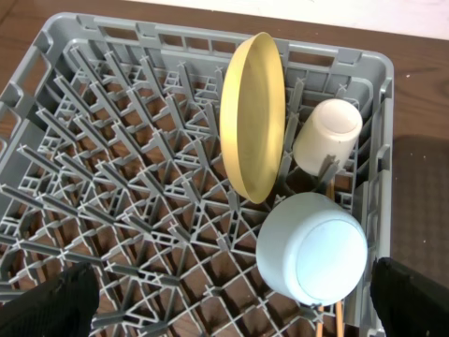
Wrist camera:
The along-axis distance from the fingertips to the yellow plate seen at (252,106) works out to 29.8cm.
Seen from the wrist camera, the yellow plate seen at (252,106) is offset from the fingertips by 2.6cm right.
